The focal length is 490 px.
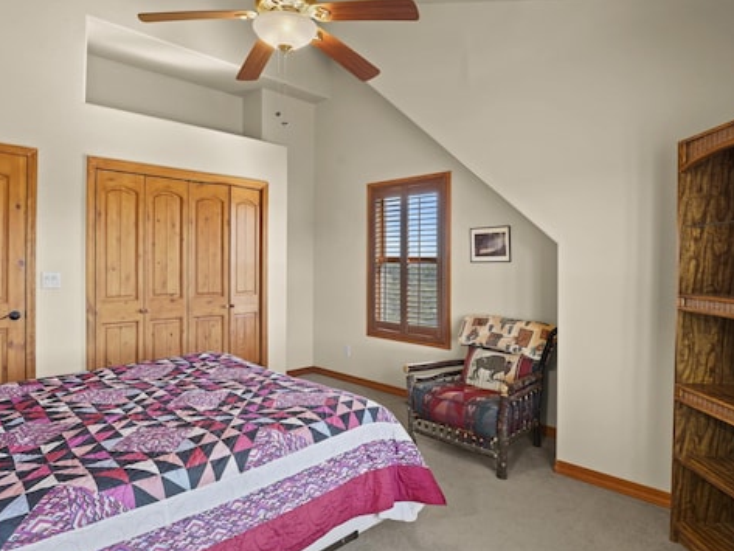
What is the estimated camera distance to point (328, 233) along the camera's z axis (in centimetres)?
586

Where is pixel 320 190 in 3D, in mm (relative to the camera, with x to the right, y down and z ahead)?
(-570, -1039, 5939)

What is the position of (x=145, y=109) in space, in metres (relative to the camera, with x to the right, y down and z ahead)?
(-2.14, -1.59, 4.66)

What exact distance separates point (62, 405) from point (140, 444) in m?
0.69

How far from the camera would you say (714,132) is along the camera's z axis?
226cm

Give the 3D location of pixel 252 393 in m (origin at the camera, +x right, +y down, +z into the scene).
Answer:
(-0.56, 0.58, 2.37)

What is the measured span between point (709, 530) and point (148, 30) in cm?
490

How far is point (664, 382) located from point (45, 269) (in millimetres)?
4083

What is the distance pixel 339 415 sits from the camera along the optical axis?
7.00ft

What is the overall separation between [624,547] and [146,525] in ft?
7.40

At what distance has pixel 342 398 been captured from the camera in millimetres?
2317

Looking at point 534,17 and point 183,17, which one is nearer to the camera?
point 183,17

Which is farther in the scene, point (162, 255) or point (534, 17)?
point (162, 255)

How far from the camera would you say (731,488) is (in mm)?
2165

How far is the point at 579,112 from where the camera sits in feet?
10.2

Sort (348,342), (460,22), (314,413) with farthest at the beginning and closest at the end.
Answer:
(348,342) → (460,22) → (314,413)

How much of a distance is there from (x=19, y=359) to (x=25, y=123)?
160 cm

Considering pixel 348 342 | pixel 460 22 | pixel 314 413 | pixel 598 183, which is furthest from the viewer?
pixel 348 342

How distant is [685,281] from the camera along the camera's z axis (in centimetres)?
247

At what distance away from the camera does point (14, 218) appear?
3237 mm

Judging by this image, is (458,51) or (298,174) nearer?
(458,51)

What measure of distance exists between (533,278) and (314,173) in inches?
121

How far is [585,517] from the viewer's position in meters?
2.71
